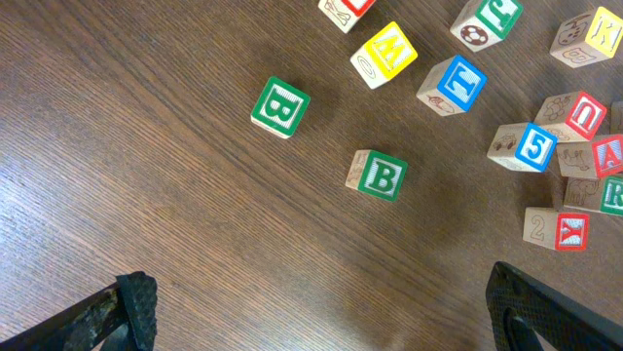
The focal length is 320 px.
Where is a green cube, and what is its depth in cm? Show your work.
Pixel: (282, 103)
Endpoints: (268, 129), (291, 87)
Size in the image = sqrt((291 - 268)^2 + (129 - 87)^2) = 48 px
True size ≈ 3.2 cm
Depth = focal length * true size / size in the image = 320 * 3.2 / 48 = 21.3 cm
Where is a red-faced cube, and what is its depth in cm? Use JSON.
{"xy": [571, 113], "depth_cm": 24.4}
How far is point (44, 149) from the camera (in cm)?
21.1
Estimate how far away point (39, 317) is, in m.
0.216
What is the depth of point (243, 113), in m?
0.232
